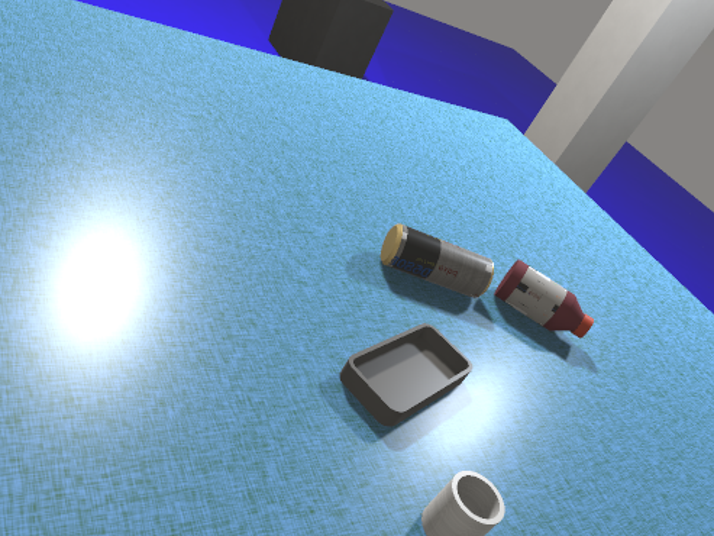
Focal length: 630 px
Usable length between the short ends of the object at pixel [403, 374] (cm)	13.5 centimeters
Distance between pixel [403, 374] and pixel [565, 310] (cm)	28.2 centimeters
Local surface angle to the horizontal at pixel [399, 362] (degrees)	0°
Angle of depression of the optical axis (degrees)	31°
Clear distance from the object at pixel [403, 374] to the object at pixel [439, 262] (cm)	10.0 centimeters
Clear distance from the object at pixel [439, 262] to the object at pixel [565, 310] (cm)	2.7 centimeters
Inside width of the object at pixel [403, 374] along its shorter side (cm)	6.3 centimeters
